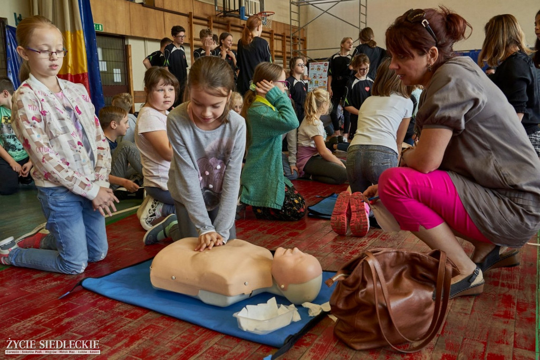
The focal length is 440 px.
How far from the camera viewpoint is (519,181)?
5.47ft

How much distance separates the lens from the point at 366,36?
6207 millimetres

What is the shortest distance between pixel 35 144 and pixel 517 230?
6.87 feet

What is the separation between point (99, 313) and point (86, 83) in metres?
4.18

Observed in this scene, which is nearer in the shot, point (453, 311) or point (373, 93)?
point (453, 311)

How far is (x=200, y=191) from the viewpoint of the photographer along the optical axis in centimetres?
203

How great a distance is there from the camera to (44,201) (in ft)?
6.92

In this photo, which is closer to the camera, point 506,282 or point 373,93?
point 506,282

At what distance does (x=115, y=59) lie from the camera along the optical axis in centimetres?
784

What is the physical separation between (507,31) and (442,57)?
1.45m

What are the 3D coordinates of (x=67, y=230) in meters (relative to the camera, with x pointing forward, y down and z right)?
(2.13, 0.25, -0.99)

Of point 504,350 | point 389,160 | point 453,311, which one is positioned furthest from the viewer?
point 389,160

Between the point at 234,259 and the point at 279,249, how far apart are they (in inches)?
7.4

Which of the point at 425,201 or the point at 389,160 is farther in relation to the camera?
the point at 389,160

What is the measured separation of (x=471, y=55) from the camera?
1059 centimetres

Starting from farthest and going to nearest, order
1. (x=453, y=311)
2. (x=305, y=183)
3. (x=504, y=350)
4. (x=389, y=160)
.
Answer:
(x=305, y=183)
(x=389, y=160)
(x=453, y=311)
(x=504, y=350)

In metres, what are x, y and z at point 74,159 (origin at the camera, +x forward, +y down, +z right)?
(2.11, -0.10, -0.94)

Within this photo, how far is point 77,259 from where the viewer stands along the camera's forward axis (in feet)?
7.06

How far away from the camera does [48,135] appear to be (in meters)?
2.04

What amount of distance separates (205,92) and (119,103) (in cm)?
266

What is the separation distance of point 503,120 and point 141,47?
25.3 feet

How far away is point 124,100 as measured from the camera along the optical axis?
4223mm

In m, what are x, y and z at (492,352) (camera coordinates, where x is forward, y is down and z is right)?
(1.44, 0.57, 0.73)
